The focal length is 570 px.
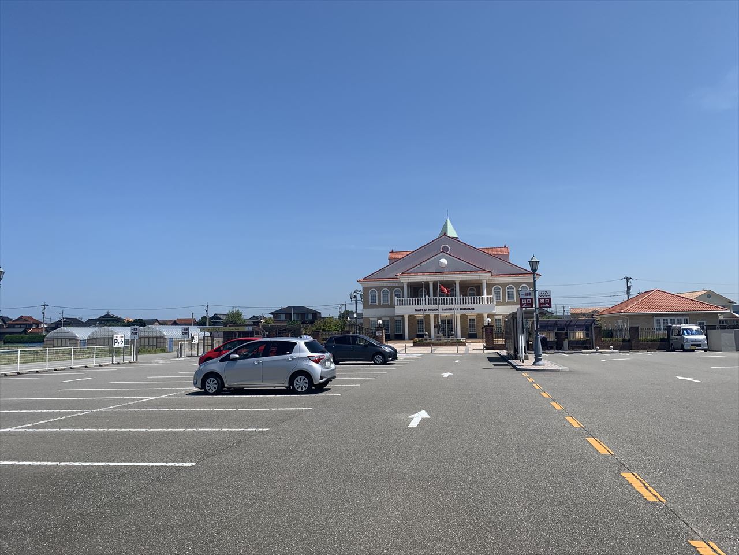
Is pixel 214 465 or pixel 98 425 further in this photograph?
pixel 98 425

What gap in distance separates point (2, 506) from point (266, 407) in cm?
739

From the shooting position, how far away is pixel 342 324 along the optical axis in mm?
71312

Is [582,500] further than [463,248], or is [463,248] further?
[463,248]

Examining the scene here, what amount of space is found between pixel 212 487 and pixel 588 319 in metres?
37.7

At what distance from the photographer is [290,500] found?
6.08 metres

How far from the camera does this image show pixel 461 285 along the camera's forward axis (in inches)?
2502

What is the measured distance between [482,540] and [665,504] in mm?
2217

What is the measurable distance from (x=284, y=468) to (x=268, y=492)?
3.49 feet

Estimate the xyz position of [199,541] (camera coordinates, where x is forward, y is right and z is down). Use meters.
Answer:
(5.01, -1.51, 2.34)

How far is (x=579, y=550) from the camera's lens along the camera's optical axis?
4641 mm

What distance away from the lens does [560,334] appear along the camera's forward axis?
1620 inches

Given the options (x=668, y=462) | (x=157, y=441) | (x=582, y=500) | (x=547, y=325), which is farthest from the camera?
(x=547, y=325)

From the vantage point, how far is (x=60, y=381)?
2278cm

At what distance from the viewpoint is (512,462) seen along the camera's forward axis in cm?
759

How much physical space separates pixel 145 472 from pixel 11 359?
27.8m

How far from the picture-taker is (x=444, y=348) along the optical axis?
47.9 meters

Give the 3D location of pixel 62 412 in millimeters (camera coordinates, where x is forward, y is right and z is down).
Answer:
(13523, -7341, 3225)

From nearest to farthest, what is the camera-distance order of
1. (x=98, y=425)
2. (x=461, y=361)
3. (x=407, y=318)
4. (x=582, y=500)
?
(x=582, y=500) → (x=98, y=425) → (x=461, y=361) → (x=407, y=318)

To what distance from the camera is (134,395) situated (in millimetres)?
16703

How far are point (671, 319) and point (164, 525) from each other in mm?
58099

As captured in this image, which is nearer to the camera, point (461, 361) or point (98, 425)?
point (98, 425)

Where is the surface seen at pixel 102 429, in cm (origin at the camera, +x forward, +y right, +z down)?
(1091, -515, 293)
